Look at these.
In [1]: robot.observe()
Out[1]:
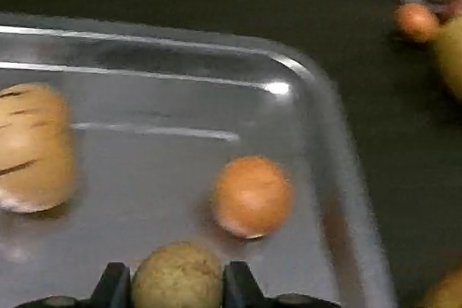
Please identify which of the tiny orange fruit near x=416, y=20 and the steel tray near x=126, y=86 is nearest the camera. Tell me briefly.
The steel tray is the nearer one.

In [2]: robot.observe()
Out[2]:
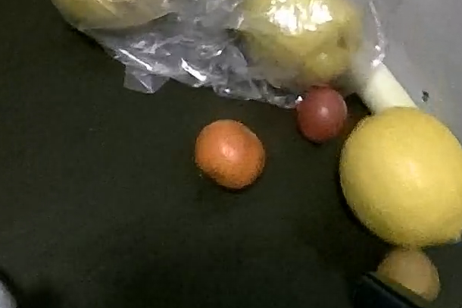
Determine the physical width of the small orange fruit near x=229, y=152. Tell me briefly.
Around 0.030 m, I'd say.

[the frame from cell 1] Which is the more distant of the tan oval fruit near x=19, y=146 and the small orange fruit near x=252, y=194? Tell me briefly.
Looks like the small orange fruit.

